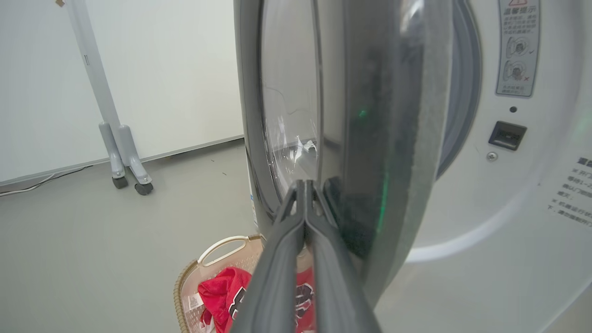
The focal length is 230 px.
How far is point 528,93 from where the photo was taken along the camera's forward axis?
16.7 cm

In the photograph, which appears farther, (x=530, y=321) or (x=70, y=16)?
(x=70, y=16)

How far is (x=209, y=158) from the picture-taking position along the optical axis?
117.5 centimetres

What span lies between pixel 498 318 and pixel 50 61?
1320mm

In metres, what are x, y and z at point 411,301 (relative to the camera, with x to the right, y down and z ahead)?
(0.151, 0.154, 0.291)

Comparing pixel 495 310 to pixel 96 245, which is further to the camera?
pixel 96 245

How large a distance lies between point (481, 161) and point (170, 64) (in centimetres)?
106.4

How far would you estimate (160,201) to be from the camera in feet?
2.747

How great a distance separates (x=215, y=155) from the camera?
1.219 m

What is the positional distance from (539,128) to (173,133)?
112.5 cm

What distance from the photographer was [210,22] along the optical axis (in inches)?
36.06

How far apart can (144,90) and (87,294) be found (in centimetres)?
73.7

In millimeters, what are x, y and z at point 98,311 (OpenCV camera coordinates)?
(-426, 279, 473)

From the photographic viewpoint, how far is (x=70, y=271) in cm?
55.7

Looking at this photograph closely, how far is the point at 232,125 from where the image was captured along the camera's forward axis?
1165 mm

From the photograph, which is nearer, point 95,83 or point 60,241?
point 60,241

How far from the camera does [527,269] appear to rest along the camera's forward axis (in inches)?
7.35
